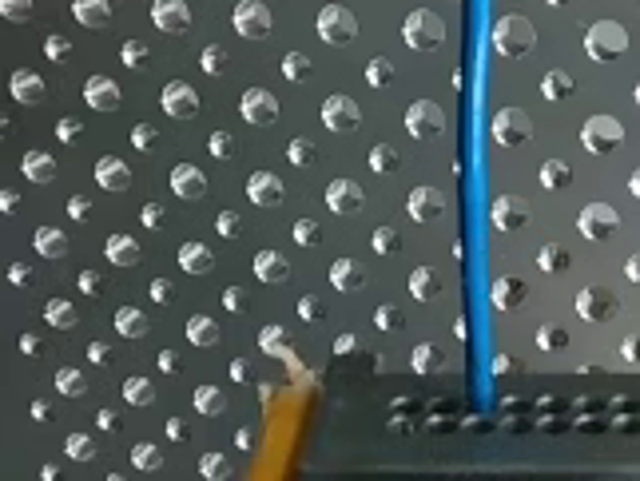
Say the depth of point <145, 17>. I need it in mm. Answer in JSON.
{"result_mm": 283}

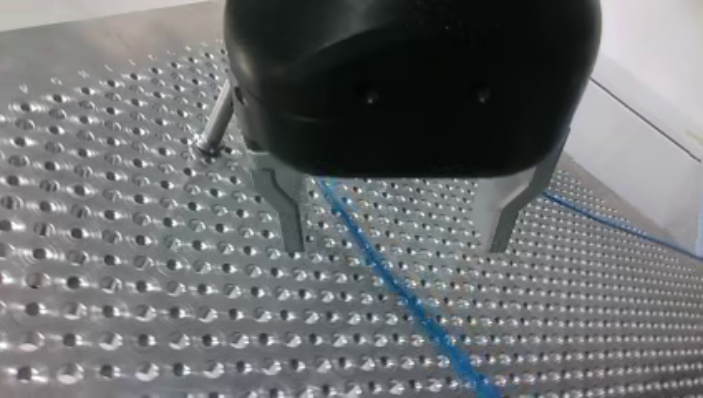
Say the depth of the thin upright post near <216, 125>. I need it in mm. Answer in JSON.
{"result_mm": 312}

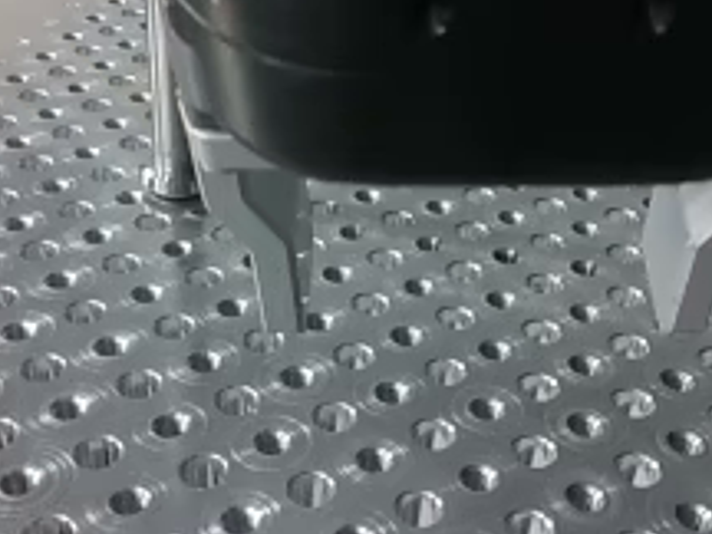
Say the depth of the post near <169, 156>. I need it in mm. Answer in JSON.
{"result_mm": 263}

